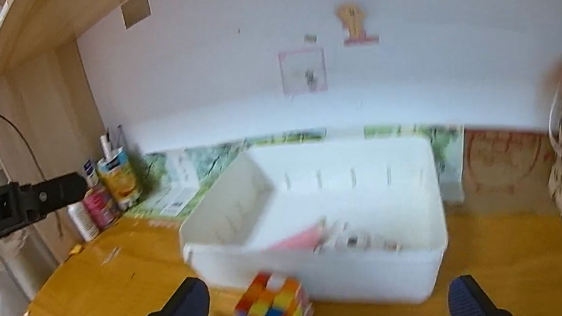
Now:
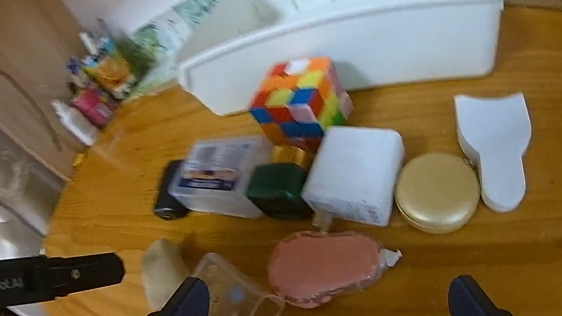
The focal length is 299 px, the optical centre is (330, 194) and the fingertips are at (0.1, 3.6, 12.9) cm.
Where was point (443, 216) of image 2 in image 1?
out of view
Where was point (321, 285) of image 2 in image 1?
out of view
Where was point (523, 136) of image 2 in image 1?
out of view
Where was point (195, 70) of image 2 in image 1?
[195, 252]
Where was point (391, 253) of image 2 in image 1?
out of view
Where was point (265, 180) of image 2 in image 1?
out of view
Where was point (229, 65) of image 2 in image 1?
[223, 259]
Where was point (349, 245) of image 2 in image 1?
out of view
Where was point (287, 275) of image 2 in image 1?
out of view
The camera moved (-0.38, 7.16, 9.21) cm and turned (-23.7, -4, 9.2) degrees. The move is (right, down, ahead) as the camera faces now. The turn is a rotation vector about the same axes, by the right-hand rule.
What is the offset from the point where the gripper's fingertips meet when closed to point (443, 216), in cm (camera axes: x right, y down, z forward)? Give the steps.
In image 1: out of view, so can't triangulate
Depth by eye ≈ 16.7 cm
Right of the camera ≈ 6.7 cm
Down from the camera ≈ 1.3 cm
From the fingertips = (right, down, depth) − fingertips = (6.7, 1.3, 16.7) − (0.1, 3.6, 12.9) = (6.6, -2.3, 3.8) cm
Is that point where the fingertips would close? no
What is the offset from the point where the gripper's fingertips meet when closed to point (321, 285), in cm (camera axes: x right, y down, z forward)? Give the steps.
In image 1: out of view, so can't triangulate
Depth by eye ≈ 17.0 cm
Right of the camera ≈ -0.5 cm
Down from the camera ≈ 5.4 cm
From the fingertips = (right, down, depth) − fingertips = (-0.5, 5.4, 17.0) − (0.1, 3.6, 12.9) = (-0.6, 1.8, 4.1) cm
Is that point where the fingertips would close? no
